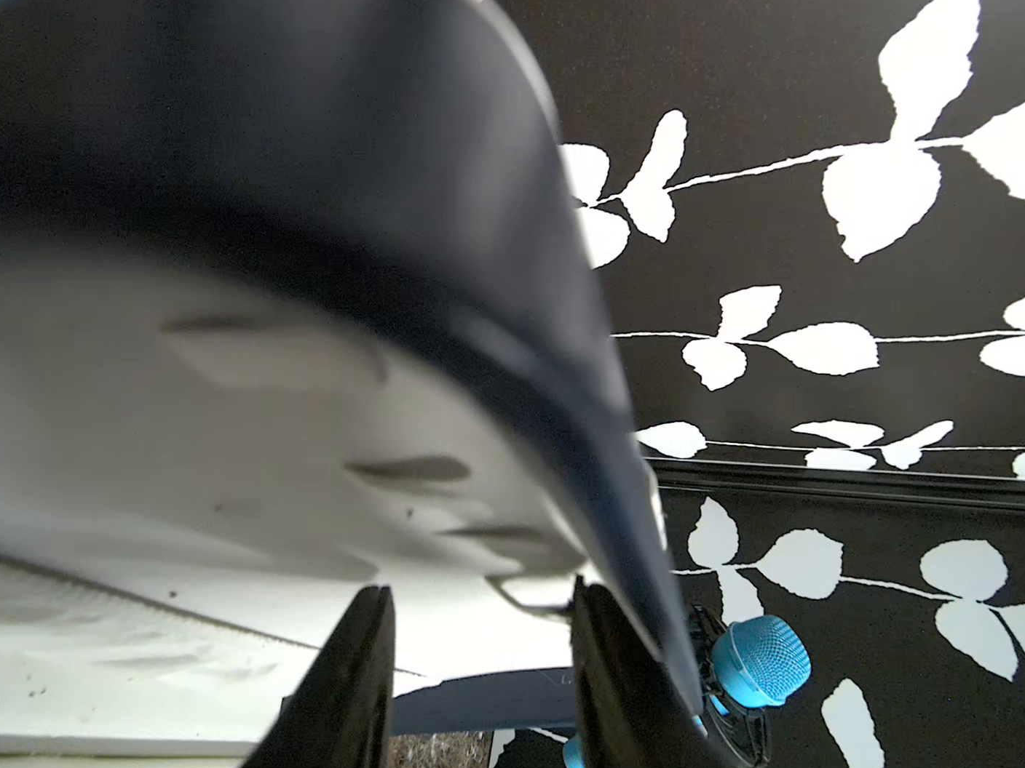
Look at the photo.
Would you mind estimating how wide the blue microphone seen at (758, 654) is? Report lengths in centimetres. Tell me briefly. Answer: That'd be about 6.0 cm.
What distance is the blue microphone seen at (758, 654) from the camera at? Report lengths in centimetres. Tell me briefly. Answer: 33.1 cm, roughly.
